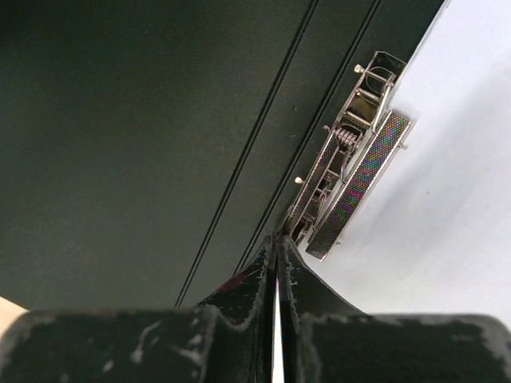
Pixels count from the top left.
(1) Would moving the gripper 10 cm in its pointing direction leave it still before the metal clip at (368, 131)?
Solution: No.
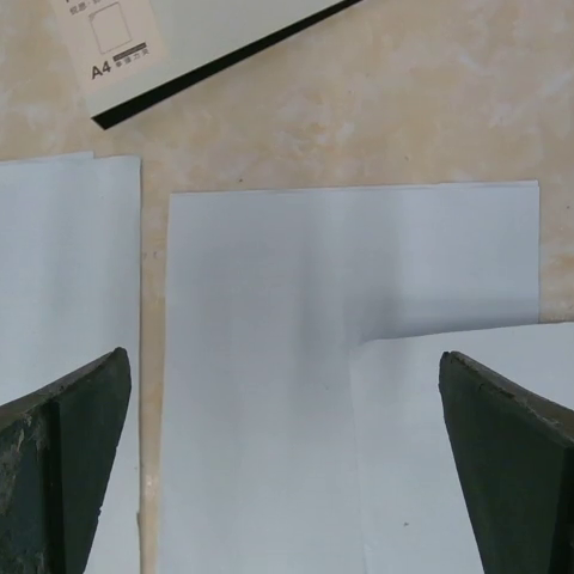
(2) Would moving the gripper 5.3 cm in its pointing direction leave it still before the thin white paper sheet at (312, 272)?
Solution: Yes.
